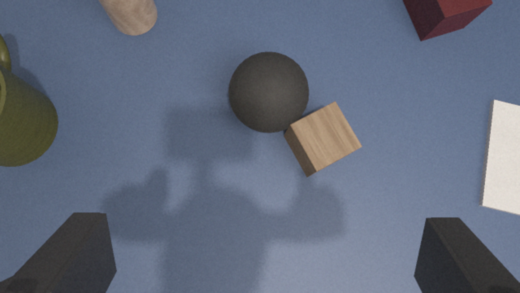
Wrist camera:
how far is the block @ (321, 138) off the gripper centerline, left or right (inches)?
=> right 1.7
To reach the ball, how far do I go left or right, up or down, forward or back (inches)?
=> right 0.1, then up 0.1, then forward 6.9
I need to center on the spot at pixel (90, 199). Shift left or right?
=> left
What two moves in the plane at right angles to the fingers would put the TCP in line with the spot at pixel (252, 36) (inches)?
=> left 0.5, then up 1.2
What's the lateral misalignment of the spot at pixel (402, 92) relative to the jaws (inches)?
=> right 5.1
What's the approach distance from the fingertips to the spot at pixel (252, 36) (inches)? Digits only.
=> 10.7
